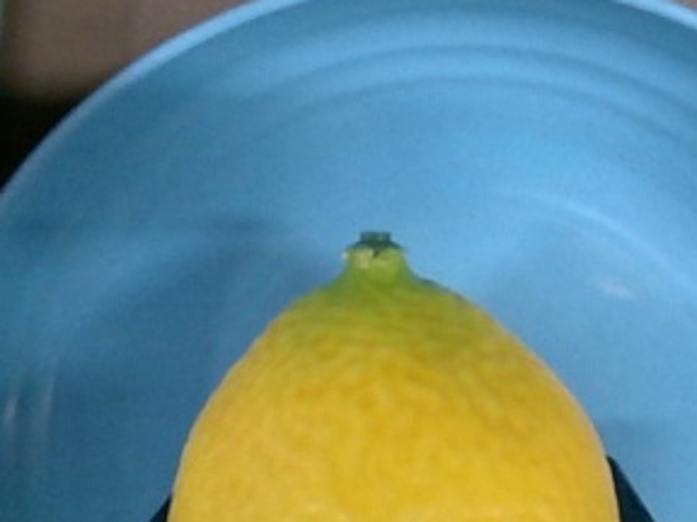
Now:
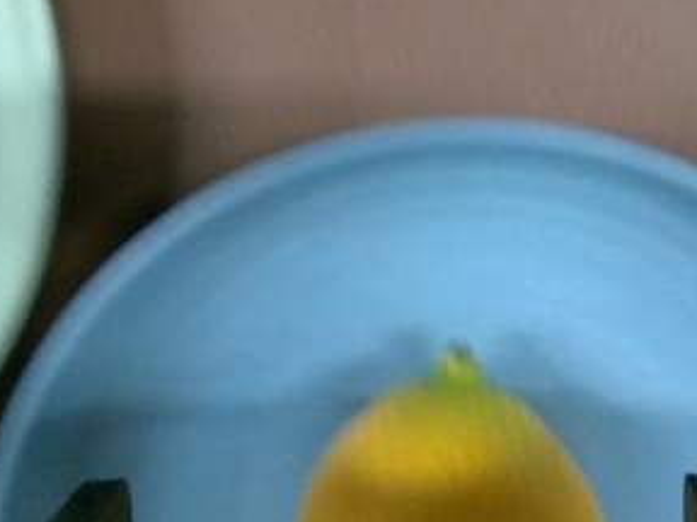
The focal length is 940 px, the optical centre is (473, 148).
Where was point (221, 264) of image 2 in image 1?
[177, 125]
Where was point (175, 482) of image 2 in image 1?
[127, 378]
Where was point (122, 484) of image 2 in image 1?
on the gripper
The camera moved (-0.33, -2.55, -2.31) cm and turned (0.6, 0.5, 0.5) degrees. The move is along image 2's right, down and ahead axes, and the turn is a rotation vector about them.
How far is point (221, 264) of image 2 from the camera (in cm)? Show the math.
In image 1: (177, 125)
Lens distortion: small
Without the rotation = (177, 125) rotated by (-0.6, -0.5, -0.5) degrees = (168, 137)
Parallax in y = 137 - 264 = -127 px
Pixels from centre = 137 - 148 = -11 px
Depth = (focal length × move down - pixels from centre × move ahead) / parallax = (940 × (-2.55) - (-11) × (-2.31)) / (-127) = (-2397 - 25.41) / (-127) = -2422.41 / (-127) = 19.1 cm
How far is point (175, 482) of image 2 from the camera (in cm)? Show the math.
In image 1: (127, 378)
Lens distortion: small
Without the rotation = (127, 378) rotated by (-0.6, -0.5, -0.5) degrees = (119, 392)
Parallax in y = 392 - 482 = -90 px
Pixels from centre = 392 - 148 = 244 px
Depth = (focal length × move down - pixels from centre × move ahead) / parallax = (940 × (-2.55) - 244 × (-2.31)) / (-90) = (-2397 - (-563.64)) / (-90) = -1833.36 / (-90) = 20.4 cm
